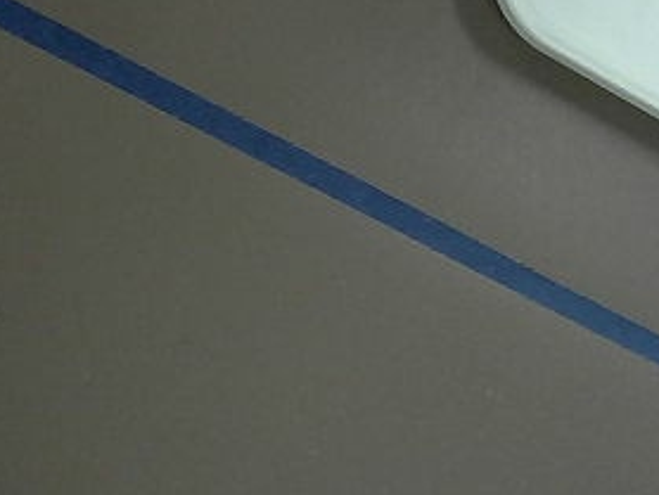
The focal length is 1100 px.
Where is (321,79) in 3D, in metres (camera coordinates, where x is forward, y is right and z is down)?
(0.363, -0.003, -0.056)

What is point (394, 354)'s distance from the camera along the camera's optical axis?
365mm

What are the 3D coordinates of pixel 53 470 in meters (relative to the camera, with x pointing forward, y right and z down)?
(0.333, -0.081, 0.066)

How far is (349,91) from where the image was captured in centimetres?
36.5

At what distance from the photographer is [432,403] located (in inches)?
14.46

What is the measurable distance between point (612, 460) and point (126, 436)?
167 millimetres

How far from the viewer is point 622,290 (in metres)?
0.390

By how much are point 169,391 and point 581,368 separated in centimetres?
14.2

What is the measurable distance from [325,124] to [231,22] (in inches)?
1.78

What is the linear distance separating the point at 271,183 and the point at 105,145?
5.3 cm

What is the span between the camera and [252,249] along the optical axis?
0.353 m

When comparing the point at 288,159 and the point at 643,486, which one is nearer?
the point at 288,159

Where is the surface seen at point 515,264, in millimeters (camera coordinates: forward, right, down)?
(378, 64, 6)

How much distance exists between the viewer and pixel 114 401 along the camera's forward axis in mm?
339

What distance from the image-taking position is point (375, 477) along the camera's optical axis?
36.0 centimetres

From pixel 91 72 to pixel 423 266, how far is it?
0.124 metres

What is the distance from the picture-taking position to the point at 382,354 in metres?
0.363

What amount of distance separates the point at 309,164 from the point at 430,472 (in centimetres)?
10.9

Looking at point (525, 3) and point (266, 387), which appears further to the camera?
point (525, 3)

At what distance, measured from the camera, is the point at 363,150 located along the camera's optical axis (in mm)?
366
